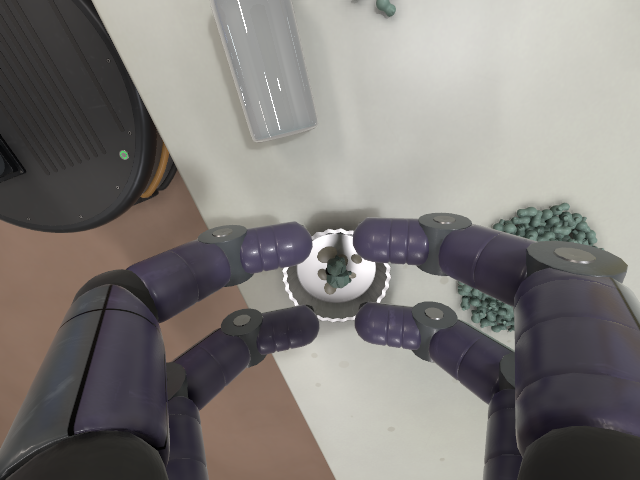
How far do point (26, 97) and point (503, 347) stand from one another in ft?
2.96

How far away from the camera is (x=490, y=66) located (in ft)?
0.48

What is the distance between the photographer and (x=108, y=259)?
104.9cm

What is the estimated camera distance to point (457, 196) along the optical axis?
0.17m

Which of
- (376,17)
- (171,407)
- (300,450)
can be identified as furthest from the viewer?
(300,450)

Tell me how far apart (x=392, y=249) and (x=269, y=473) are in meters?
1.94

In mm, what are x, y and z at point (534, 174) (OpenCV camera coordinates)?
(124, -38, 166)

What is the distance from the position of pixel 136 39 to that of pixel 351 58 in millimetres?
109

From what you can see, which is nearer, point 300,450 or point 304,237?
point 304,237

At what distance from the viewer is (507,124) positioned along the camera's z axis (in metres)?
0.16

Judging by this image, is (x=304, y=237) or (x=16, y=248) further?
(x=16, y=248)

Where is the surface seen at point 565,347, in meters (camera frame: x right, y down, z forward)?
(0.043, 0.019, 0.050)

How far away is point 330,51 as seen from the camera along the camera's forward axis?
14.5cm

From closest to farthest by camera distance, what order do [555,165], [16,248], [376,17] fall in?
[376,17]
[555,165]
[16,248]

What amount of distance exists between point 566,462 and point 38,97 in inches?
35.16

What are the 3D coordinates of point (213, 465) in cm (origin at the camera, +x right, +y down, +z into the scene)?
(-56.9, 120.6, 153.7)

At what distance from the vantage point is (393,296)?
20.2 centimetres

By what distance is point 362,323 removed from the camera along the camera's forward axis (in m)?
0.13

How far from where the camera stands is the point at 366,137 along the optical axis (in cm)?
16.1

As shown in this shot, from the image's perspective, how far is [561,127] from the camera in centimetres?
15.6

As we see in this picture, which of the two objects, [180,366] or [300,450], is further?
[300,450]

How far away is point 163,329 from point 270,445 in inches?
32.61

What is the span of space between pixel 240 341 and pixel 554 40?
206 millimetres
